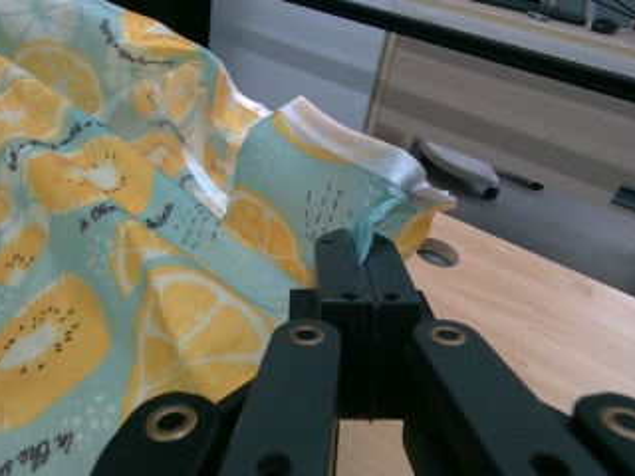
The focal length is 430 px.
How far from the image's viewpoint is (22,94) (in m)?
0.221

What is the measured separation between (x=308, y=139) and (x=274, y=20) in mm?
1557

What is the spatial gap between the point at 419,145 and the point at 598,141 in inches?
35.13

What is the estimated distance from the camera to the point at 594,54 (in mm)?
898

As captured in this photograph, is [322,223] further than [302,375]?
Yes

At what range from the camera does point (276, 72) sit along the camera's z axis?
160.2 centimetres

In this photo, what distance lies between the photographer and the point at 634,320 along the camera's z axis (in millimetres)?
425

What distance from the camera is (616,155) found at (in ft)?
3.900

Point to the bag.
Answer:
(92, 199)

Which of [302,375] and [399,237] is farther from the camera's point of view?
[399,237]

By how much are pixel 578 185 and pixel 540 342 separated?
1096mm

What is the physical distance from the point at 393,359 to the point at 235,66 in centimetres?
177.4

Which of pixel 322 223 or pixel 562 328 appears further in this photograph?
pixel 562 328

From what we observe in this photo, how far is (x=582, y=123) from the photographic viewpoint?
119.7 cm

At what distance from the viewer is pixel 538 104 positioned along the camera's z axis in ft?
4.040

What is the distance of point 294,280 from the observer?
162mm

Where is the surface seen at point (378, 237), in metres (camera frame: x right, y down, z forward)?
(0.016, 0.000, 0.114)

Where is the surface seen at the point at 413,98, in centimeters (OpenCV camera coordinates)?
(31.6, -46.0, 141.8)
